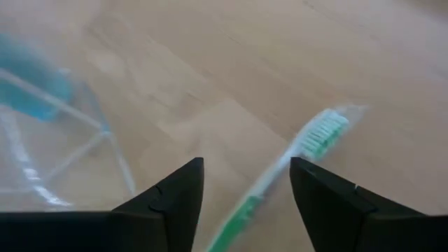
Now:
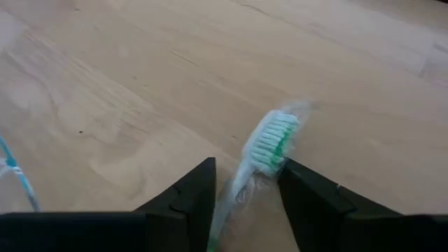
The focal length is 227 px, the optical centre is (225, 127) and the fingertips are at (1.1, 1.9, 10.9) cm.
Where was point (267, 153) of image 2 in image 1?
[315, 143]
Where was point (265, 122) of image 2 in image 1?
[319, 117]
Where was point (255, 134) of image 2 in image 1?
[308, 126]
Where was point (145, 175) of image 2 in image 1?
[203, 138]
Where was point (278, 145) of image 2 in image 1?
[326, 139]
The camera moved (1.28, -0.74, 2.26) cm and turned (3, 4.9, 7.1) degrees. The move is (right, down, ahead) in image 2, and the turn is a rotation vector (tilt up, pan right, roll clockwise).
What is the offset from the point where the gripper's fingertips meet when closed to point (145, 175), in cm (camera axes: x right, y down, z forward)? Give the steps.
In image 1: (203, 138)
Lens distortion: small
Without the rotation = (203, 138) rotated by (-3, -4.9, -7.1) degrees = (185, 154)
Parallax in x = 185 - 145 = 40 px
Pixels from centre = 185 - 225 = -40 px
Depth = (focal length * move right - pixels from centre * move ahead) / parallax = (227 * 1.28 - (-40) * 2.26) / 40 = (290.56 - (-90.4)) / 40 = 380.96 / 40 = 9.5 cm
Right of the camera = (x - centre x) * depth / focal length = (145 - 225) * 9.5 / 227 = -3.3 cm
Down from the camera = (y - centre y) * depth / focal length = (175 - 127) * 9.5 / 227 = 2.0 cm
From the fingertips = (right, down, depth) - fingertips = (-3.3, 2.0, 9.5) - (1.1, 1.9, 10.9) = (-4.4, 0.1, -1.4) cm
Between the fingers? maybe
